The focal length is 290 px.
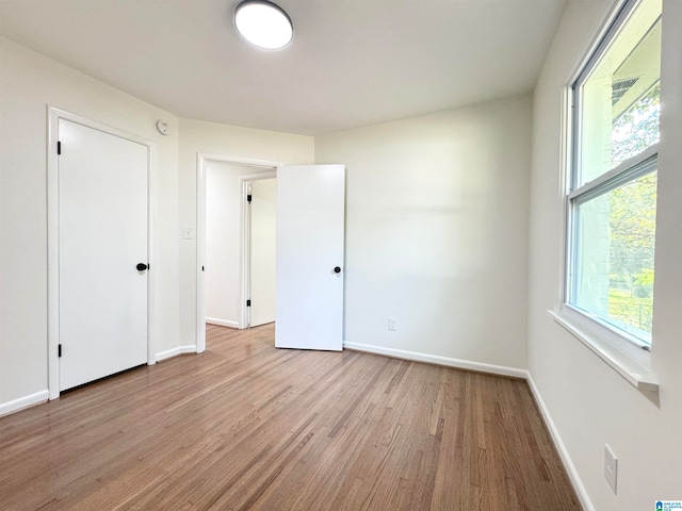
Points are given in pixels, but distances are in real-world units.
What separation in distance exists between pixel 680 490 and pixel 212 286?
4308 mm

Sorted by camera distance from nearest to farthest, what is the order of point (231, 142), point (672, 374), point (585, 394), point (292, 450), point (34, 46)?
point (672, 374)
point (585, 394)
point (292, 450)
point (34, 46)
point (231, 142)

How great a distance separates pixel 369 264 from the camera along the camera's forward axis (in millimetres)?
3062

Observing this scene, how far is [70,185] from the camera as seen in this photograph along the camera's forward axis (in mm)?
2123

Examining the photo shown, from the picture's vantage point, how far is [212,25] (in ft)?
5.40

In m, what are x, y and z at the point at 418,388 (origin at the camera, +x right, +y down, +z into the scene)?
(0.62, 1.06, 2.29)

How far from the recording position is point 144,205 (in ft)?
8.59

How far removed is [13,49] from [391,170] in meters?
2.86

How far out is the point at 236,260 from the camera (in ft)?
12.8

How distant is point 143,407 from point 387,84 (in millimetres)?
2956

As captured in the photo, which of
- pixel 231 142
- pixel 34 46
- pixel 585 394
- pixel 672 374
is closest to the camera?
pixel 672 374

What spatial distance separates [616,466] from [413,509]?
756 mm

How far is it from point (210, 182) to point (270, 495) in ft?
12.3

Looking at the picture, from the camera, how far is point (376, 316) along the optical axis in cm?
304

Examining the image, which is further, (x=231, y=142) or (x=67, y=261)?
(x=231, y=142)

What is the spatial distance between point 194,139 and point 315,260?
176cm

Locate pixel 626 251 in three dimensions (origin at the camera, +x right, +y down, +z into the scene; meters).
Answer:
(1.06, -0.01, 1.06)

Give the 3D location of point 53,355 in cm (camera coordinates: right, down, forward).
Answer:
(-205, 71, 205)

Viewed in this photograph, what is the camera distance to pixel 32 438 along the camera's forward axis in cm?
162

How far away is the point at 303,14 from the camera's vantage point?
1563 mm

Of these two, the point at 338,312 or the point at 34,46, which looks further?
the point at 338,312

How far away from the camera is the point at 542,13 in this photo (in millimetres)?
1555

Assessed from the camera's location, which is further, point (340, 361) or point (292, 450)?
point (340, 361)
